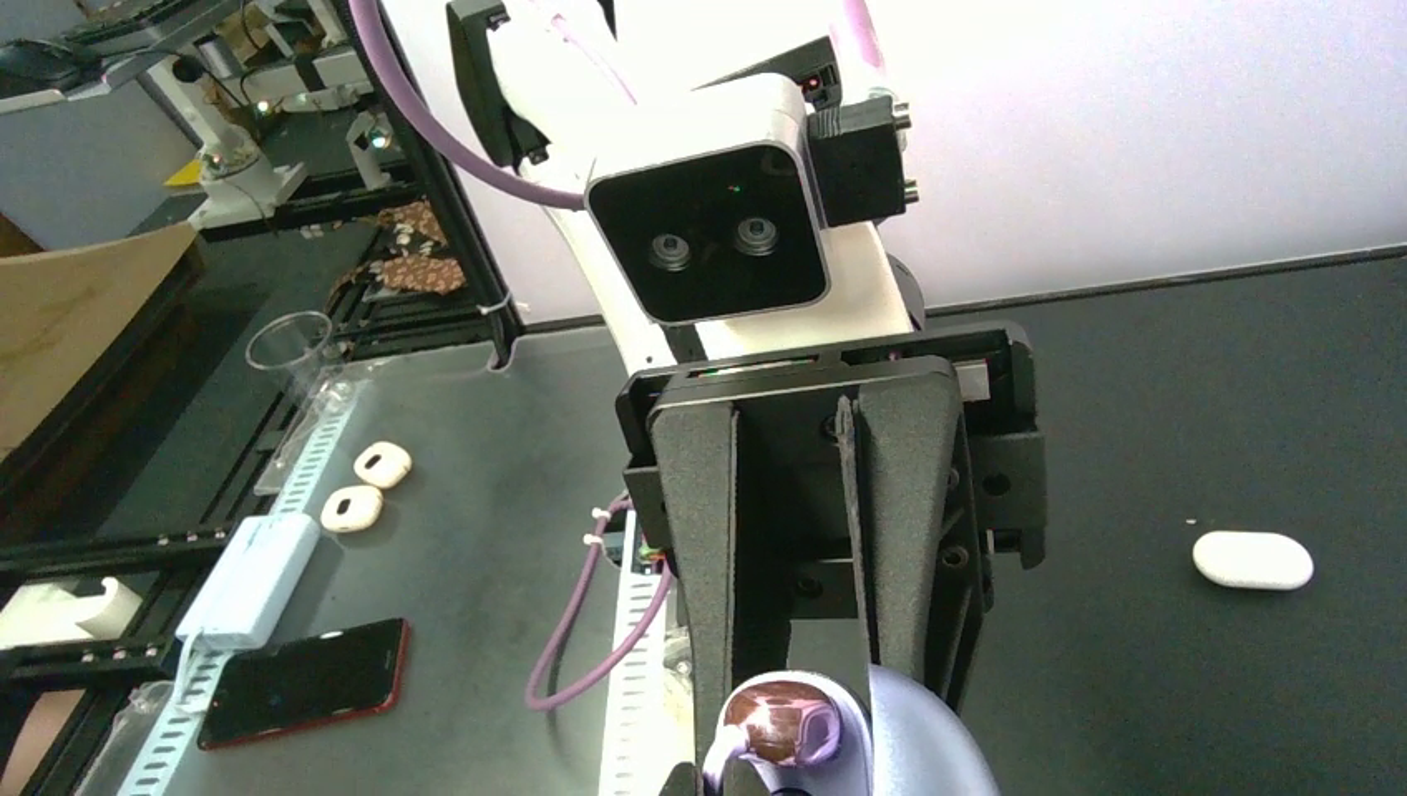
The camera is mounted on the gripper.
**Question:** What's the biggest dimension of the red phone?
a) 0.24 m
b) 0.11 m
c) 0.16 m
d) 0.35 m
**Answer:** c

